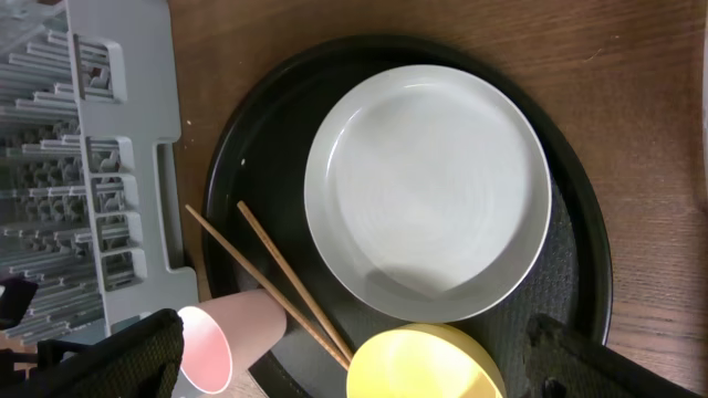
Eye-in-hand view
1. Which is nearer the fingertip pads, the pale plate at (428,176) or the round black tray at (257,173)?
the pale plate
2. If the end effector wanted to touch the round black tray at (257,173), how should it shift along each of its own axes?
left 0.097 m, down 0.056 m, forward 0.269 m
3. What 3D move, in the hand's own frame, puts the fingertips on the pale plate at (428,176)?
right 0.057 m, down 0.027 m, forward 0.183 m
